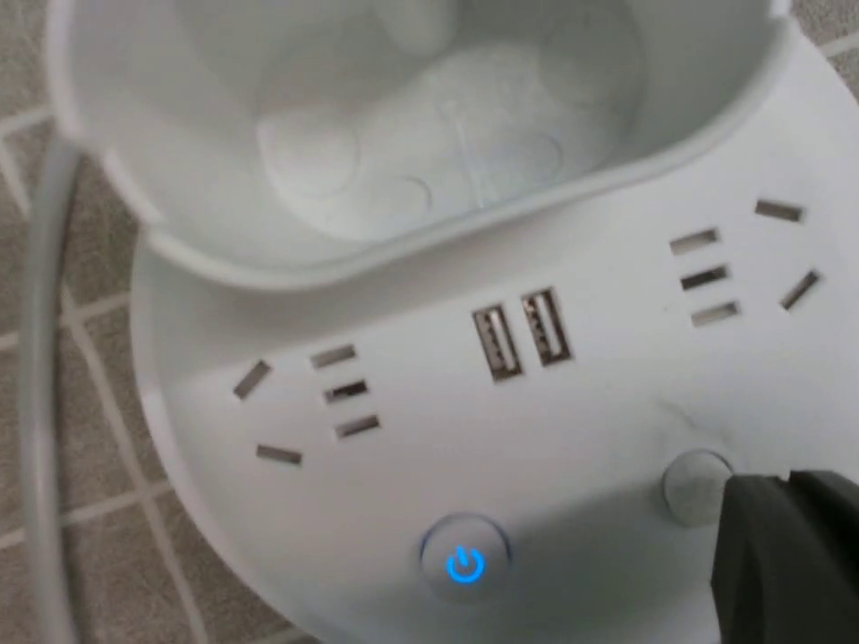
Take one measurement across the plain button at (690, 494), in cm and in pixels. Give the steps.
Physical size ≈ 1.4 cm
Edge pixels: (682, 525), (704, 450)
Size in the image = √((704 - 682)² + (525 - 450)²) = 78 px
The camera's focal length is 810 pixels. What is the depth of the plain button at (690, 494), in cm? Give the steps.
Depth = focal length × physical size / size in the image = 810 × 1.4 / 78 = 14.5 cm
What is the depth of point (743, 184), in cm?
13.7
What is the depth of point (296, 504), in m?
0.142
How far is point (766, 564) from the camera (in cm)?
9.5
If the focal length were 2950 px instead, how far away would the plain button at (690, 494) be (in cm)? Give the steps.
Depth = focal length × physical size / size in the image = 2950 × 1.4 / 78 = 52.9 cm
